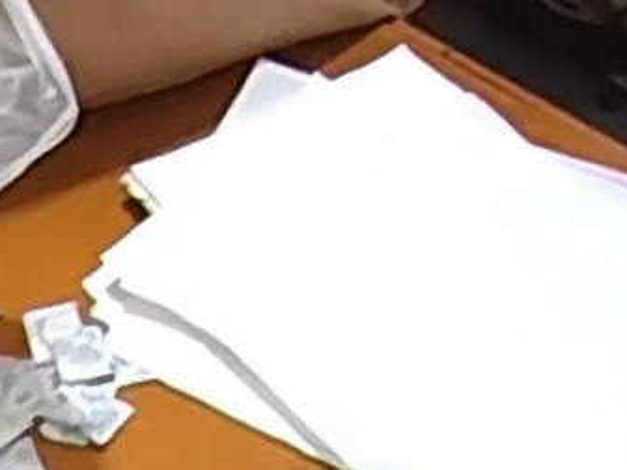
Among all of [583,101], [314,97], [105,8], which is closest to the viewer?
[105,8]

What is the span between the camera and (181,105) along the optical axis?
0.844 meters

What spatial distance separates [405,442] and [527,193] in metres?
0.188

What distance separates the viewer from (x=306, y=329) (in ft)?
2.440

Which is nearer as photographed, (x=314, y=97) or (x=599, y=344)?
(x=599, y=344)

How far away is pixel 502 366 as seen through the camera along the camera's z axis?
0.732 metres

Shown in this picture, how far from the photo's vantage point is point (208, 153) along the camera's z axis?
0.828 meters

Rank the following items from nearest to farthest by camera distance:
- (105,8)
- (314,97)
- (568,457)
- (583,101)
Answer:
1. (568,457)
2. (105,8)
3. (314,97)
4. (583,101)

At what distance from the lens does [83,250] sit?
2.591 ft

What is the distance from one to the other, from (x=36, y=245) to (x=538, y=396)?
0.289 meters

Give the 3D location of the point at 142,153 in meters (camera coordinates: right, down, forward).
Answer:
(-0.099, -0.047, 0.820)

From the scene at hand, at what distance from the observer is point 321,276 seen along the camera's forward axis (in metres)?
0.773

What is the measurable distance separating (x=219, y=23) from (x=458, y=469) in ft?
1.037

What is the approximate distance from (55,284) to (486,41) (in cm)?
135.2

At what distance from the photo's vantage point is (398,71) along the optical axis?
0.891 metres

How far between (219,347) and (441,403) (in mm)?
120

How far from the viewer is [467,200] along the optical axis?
813mm

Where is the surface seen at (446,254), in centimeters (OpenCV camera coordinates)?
(7.5, 1.1, 78.7)

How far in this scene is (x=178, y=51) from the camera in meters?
0.829

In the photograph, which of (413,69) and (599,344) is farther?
(413,69)

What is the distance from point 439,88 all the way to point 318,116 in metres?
0.083

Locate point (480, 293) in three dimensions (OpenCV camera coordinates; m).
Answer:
(0.092, 0.032, 0.765)

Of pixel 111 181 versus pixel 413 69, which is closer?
pixel 111 181
